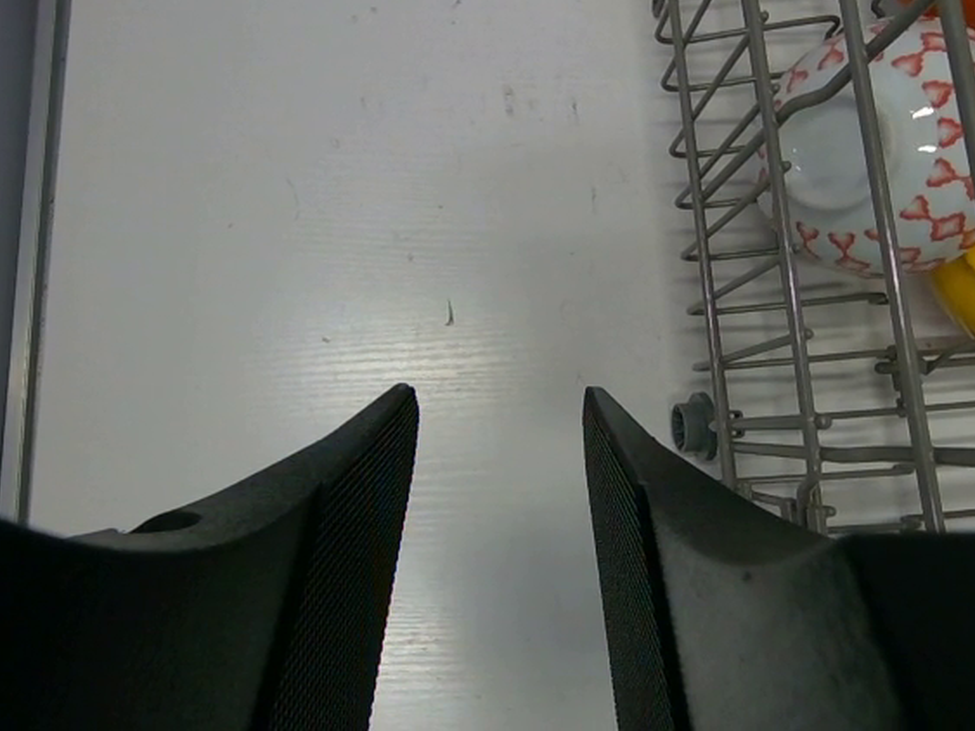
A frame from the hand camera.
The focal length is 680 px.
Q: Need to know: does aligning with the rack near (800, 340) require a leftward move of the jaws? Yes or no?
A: no
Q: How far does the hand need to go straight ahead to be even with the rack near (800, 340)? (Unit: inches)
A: 2.4 in
